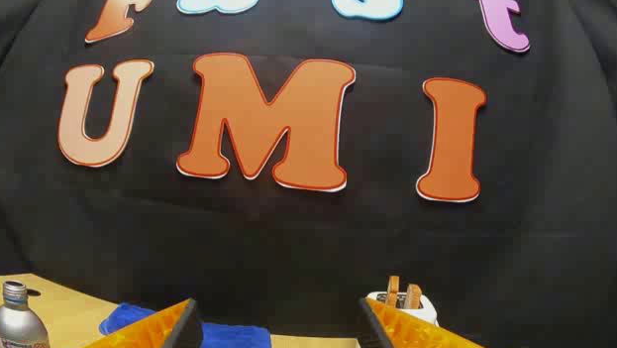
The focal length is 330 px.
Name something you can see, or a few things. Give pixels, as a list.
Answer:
- bottle (20, 331)

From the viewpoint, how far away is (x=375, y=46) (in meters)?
0.661

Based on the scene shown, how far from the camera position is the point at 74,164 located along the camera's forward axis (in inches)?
24.62

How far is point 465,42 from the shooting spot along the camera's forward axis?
2.151 ft

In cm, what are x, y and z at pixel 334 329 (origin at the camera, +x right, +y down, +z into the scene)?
(6.7, 40.3, 64.2)

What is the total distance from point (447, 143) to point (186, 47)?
2.134 ft

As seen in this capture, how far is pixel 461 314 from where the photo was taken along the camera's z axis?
0.616 metres

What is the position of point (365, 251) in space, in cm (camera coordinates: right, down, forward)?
(12.3, 18.3, 63.8)

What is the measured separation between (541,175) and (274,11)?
78.9cm

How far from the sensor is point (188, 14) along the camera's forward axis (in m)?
0.686

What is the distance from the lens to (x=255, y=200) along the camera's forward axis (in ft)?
2.104

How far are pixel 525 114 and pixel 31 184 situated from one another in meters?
1.289

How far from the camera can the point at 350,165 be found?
639mm

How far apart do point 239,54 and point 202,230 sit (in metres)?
0.457

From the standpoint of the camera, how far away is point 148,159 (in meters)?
0.640
